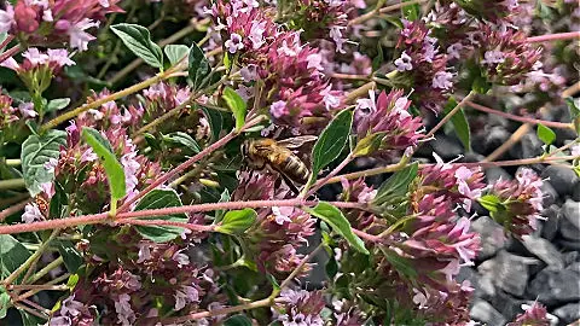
Prompt: With the pink flower cluster at pixel (x=274, y=226) as zero, what's the depth of the gray stone at pixel (x=510, y=272)?
Response: 10.2 centimeters

Prompt: With the green leaf at pixel (x=106, y=162) as zero, what's the depth of pixel (x=527, y=132)?
Response: 15.8 centimeters

Prompt: How far would I have to move to get from the thin plant stem at pixel (x=187, y=163) to the pink flower cluster at pixel (x=274, y=226) in a straight line?
Response: 1.7 centimeters

Prompt: How distant is pixel (x=249, y=60) from the honeybee at pixel (x=278, y=157)?
Response: 1.7 centimeters

